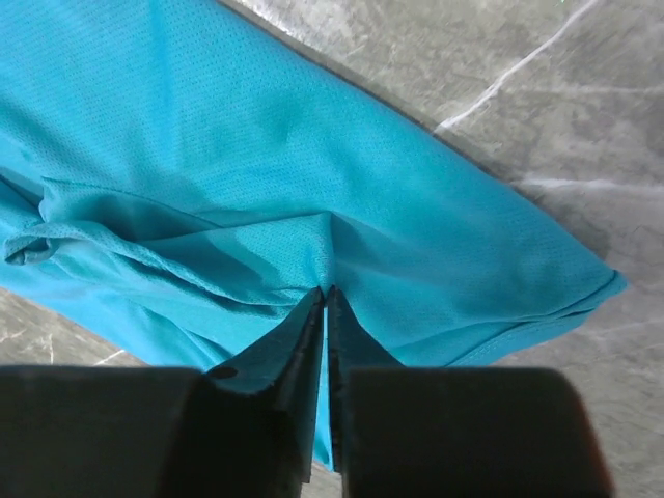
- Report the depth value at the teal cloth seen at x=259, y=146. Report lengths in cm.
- roughly 15.1 centimeters
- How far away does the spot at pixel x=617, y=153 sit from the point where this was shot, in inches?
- roughly 4.8 inches
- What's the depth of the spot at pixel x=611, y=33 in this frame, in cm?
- roughly 10.6 centimeters
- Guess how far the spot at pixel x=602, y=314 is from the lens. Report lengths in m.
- roughly 0.156 meters
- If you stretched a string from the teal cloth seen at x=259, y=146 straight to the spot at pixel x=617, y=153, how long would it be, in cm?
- roughly 11.8 centimeters
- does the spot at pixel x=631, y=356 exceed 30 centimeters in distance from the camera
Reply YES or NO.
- NO
